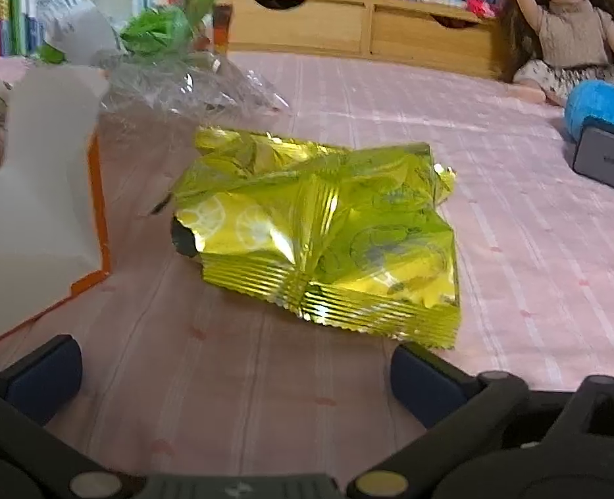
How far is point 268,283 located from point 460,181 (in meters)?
0.186

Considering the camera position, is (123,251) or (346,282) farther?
(123,251)

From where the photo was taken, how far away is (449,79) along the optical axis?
21.89 inches

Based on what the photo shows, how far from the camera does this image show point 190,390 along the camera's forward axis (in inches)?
5.75

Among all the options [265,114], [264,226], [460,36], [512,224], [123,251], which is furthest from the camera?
[460,36]

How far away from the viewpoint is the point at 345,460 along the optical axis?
0.430 feet

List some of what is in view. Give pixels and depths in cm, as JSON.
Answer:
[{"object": "crumpled yellow-green snack bag", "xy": [319, 228], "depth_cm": 16.0}, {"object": "doll", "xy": [569, 18], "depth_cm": 49.4}, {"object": "pink striped cloth", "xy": [543, 307], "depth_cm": 19.7}]

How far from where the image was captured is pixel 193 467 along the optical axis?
12.3 cm

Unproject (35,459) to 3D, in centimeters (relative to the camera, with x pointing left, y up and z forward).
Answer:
(3.8, -3.1, 5.8)

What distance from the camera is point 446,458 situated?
67 mm

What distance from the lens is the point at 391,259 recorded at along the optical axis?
16.3 cm

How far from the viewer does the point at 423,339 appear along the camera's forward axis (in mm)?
170

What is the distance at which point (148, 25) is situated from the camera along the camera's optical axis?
0.854 ft

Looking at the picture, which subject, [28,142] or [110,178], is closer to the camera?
[28,142]

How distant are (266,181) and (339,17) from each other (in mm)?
534

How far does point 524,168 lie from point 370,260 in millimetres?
231

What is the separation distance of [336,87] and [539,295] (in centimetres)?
32.6

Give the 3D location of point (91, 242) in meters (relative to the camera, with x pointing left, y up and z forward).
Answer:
(0.084, 0.002, 0.178)
